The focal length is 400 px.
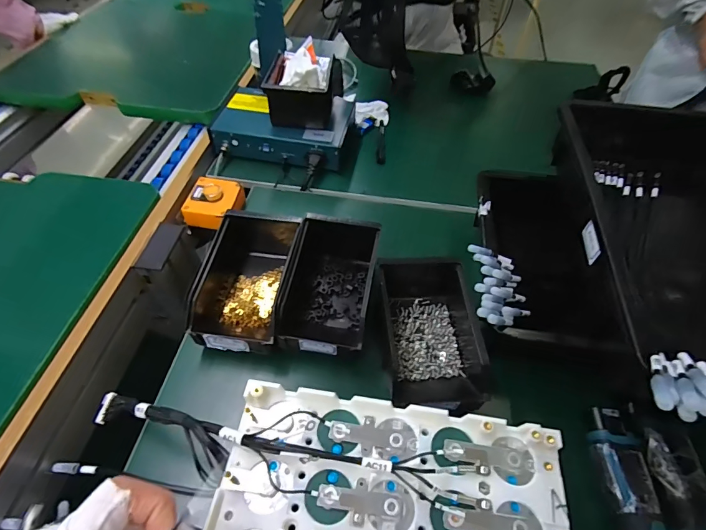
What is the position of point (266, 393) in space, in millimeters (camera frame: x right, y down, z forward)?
(-67, 100, 310)

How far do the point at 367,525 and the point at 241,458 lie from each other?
0.10 m

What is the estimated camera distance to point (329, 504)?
265 millimetres

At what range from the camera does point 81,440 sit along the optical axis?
1.553ft

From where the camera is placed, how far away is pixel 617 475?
1.263 feet

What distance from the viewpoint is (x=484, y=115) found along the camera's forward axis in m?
1.07

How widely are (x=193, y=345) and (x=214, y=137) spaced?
1.251ft

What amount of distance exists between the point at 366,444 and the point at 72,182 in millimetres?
654

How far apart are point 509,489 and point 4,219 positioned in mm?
777

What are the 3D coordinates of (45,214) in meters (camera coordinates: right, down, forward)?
(-0.501, -0.083, 0.648)

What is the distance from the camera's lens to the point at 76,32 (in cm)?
97.6

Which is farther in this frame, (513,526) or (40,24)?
(40,24)

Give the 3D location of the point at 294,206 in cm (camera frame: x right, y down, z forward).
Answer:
(-9.8, -9.7, 66.6)

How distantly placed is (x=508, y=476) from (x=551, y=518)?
33 millimetres

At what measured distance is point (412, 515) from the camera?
266 millimetres

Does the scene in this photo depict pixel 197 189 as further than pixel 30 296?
No

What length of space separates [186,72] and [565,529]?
208.0cm

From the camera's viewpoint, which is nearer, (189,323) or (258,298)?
(189,323)

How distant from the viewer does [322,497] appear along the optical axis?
26.6 centimetres

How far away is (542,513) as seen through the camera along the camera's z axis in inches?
10.50

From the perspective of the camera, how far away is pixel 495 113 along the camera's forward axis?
1060mm

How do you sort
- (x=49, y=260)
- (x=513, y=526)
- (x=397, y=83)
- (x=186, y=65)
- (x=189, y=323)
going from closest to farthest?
(x=513, y=526)
(x=189, y=323)
(x=49, y=260)
(x=397, y=83)
(x=186, y=65)

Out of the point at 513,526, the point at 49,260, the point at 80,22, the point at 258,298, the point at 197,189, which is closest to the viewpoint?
the point at 513,526
